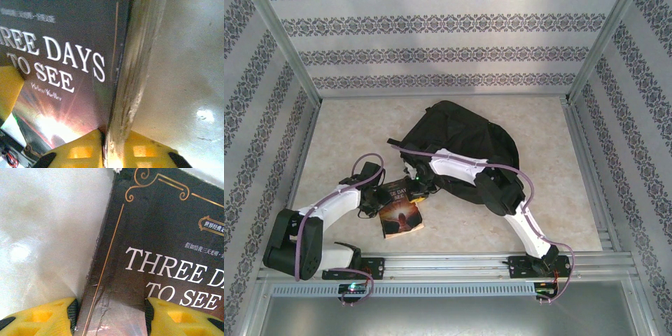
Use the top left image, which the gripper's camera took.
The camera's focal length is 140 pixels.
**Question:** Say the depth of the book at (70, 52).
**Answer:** approximately 7.0 cm

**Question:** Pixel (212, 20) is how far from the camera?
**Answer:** approximately 4.7 cm

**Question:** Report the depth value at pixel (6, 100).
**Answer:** approximately 8.8 cm

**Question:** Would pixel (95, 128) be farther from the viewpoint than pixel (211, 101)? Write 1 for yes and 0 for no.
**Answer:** 1

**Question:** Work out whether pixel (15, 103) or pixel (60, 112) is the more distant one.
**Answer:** pixel (15, 103)

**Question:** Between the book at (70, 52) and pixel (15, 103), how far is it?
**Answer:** approximately 11.4 cm

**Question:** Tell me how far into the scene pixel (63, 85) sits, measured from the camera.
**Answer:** approximately 8.7 cm

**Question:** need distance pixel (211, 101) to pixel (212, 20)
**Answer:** approximately 3.3 cm

